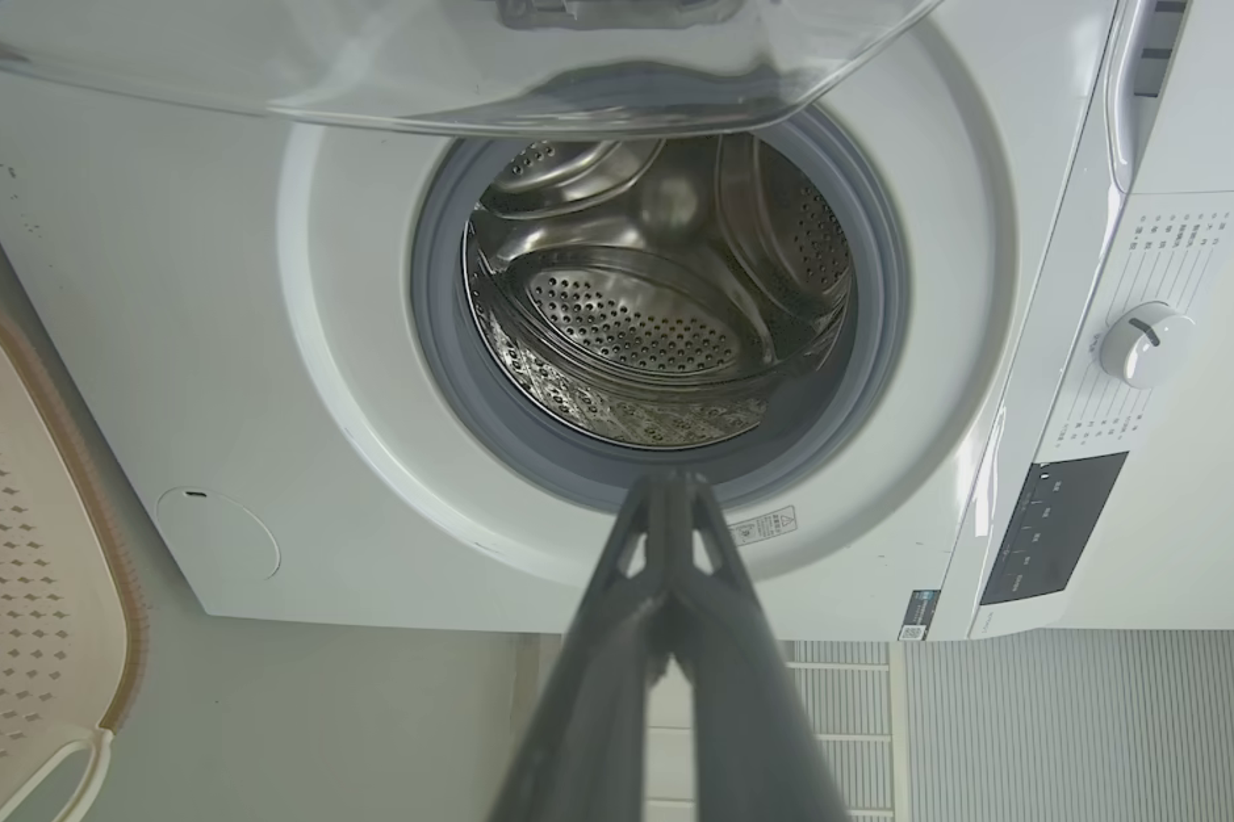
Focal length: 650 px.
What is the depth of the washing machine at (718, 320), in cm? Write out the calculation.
Actual size: about 82.8 cm
Edges: (44, 320), (1203, 320)
Size in pixels = 1203 - 44 = 1159 px
Distance from the camera = focal length * actual size / size in pixels = 650 * 82.8 / 1159 = 46.4 cm
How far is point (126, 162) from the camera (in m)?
0.40
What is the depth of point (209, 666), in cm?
68.3
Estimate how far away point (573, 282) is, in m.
0.84
